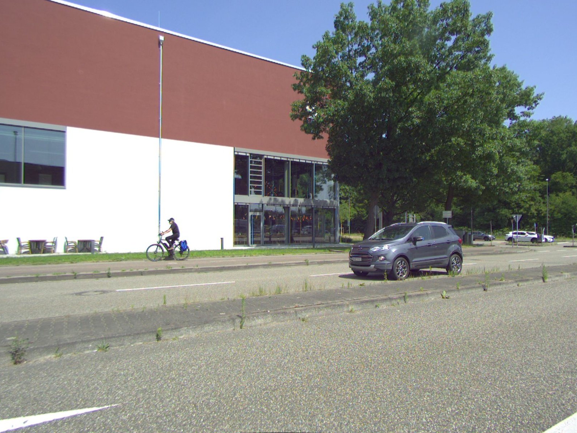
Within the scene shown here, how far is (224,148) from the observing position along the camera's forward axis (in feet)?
86.0

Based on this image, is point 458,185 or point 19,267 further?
point 458,185

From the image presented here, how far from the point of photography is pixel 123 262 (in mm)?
13151

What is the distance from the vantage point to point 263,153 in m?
27.9

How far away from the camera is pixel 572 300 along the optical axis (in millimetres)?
6955

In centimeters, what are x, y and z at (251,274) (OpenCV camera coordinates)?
(-119, 178, 1130)

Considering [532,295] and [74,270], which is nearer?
[532,295]

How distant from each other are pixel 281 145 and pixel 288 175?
2.45 meters

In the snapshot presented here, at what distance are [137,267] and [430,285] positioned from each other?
32.0 ft

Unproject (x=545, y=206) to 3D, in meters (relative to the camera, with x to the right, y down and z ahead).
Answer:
(48.21, -1.75, 67.53)

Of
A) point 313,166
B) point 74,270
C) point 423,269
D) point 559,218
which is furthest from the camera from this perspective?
point 559,218

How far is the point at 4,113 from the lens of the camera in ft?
63.7

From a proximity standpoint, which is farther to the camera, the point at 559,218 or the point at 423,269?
the point at 559,218

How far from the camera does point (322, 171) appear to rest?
40.0m

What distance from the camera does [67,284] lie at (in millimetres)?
9116

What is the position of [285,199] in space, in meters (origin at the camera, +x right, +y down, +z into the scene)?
(-0.23, -1.33, 28.91)

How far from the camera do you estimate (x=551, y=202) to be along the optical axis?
68.3 metres

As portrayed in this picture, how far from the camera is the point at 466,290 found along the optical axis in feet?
24.7

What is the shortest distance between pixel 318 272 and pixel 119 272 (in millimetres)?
6709

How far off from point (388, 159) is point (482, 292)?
1603cm

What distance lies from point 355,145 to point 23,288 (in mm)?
17965

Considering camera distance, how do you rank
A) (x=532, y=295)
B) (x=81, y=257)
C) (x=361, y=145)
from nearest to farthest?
1. (x=532, y=295)
2. (x=81, y=257)
3. (x=361, y=145)

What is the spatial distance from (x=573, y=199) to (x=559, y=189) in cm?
1117
